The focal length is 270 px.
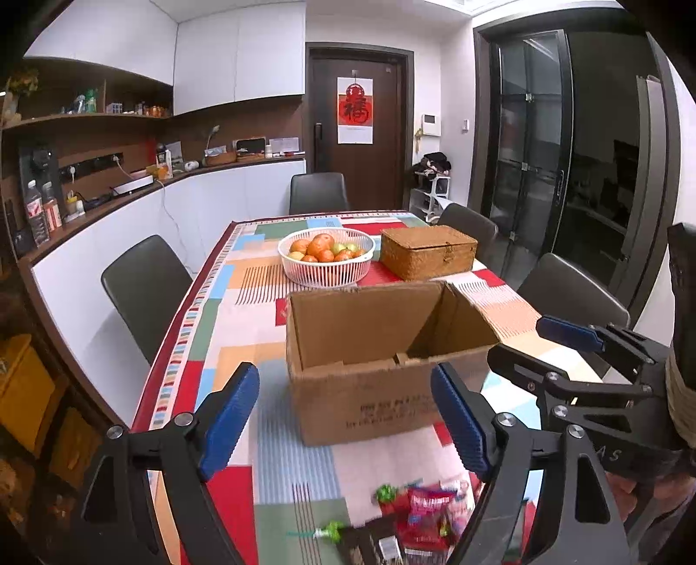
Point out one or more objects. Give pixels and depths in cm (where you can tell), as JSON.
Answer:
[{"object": "lidded wicker box", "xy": [429, 252], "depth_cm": 64.0}, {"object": "open cardboard box", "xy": [370, 365]}, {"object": "patterned tablecloth", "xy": [244, 313], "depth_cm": 55.4}, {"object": "white fruit basket", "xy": [326, 261], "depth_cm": 62.3}]

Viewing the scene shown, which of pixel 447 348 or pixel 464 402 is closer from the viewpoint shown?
pixel 464 402

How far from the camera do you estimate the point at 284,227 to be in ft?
3.504

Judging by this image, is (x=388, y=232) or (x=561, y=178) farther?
(x=561, y=178)

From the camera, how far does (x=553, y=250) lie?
1.238 meters

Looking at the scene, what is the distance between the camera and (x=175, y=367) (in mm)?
405

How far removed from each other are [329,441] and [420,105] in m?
2.603

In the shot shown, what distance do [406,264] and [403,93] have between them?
2.218 metres

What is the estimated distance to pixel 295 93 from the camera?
1.488m

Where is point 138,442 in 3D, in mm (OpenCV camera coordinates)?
(-71, 50, 60)

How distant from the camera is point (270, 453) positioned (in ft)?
0.974

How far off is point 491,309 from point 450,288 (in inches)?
11.10

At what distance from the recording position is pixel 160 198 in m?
1.194

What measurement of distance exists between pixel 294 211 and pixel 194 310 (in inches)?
49.92

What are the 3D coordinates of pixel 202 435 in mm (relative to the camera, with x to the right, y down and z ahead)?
(-46, 45, 69)

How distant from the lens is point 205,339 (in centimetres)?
47.7

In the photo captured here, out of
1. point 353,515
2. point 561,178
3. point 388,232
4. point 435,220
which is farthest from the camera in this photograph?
point 435,220

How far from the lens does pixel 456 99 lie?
1.666 meters
